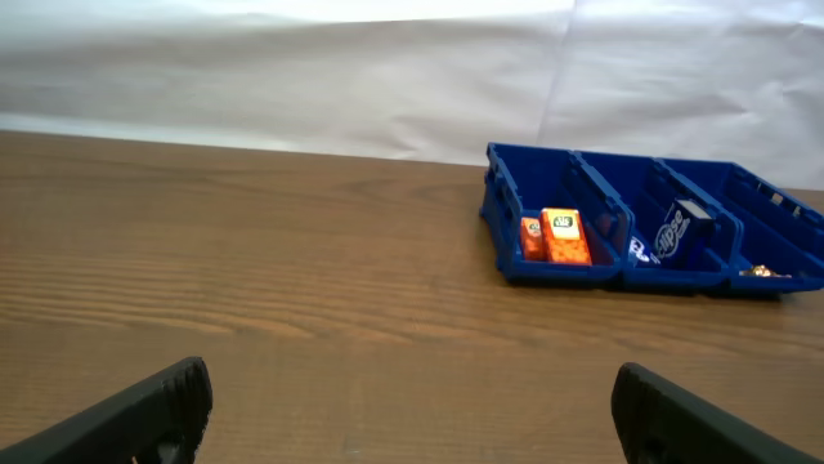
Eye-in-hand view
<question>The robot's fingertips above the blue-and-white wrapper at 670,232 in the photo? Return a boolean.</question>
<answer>false</answer>
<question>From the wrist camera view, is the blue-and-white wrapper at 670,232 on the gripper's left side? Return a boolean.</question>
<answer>false</answer>
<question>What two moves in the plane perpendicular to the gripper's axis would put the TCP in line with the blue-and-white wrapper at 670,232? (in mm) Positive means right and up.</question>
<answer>[244, -109]</answer>
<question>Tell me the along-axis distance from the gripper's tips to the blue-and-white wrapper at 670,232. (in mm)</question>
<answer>312</answer>
